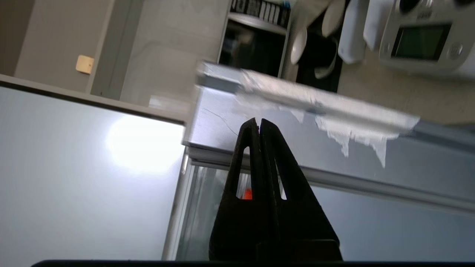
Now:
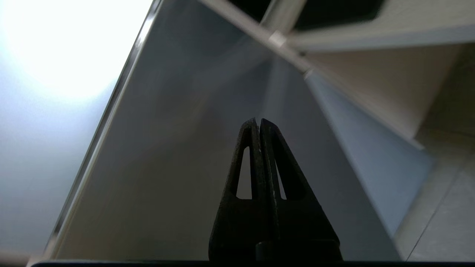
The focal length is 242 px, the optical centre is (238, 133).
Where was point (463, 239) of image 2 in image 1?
out of view
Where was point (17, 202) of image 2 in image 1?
out of view
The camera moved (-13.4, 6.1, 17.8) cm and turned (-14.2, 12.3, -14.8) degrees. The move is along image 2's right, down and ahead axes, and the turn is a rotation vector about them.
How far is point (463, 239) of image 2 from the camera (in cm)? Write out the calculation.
Match in image 1: out of view, so can't triangulate
Depth by eye ≈ 84.7 cm
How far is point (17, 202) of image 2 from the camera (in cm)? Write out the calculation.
Match in image 1: out of view, so can't triangulate
Depth by eye ≈ 43.6 cm
